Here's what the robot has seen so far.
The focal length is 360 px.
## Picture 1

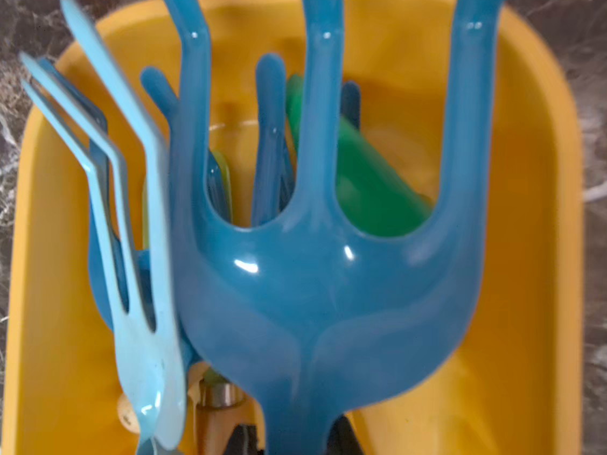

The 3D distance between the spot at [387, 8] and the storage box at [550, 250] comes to 76 mm.
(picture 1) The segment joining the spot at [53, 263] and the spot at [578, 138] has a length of 162 mm.
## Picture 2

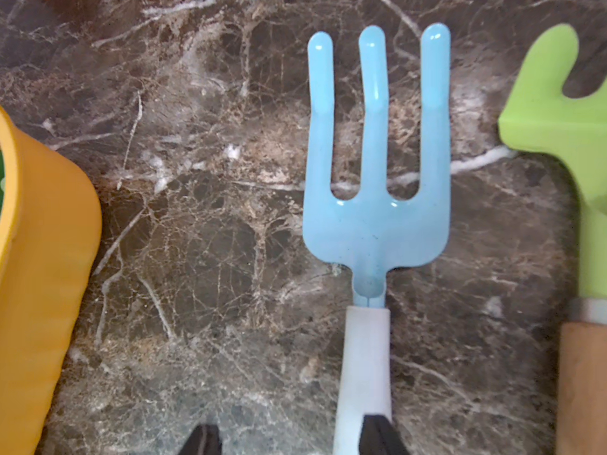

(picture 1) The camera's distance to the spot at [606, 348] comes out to 149 mm.
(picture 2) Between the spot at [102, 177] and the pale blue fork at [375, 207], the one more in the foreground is the pale blue fork at [375, 207].
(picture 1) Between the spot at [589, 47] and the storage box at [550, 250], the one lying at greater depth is the spot at [589, 47].
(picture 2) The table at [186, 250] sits 186 mm from the camera.
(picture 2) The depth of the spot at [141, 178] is 198 mm.
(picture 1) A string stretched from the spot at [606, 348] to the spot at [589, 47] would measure 113 mm.
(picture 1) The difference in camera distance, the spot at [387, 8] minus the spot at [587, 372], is -41 mm.
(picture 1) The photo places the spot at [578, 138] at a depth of 94 mm.
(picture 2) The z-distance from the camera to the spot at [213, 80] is 201 mm.
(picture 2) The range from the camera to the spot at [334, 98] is 186 mm.
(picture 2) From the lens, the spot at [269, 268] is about 177 mm away.
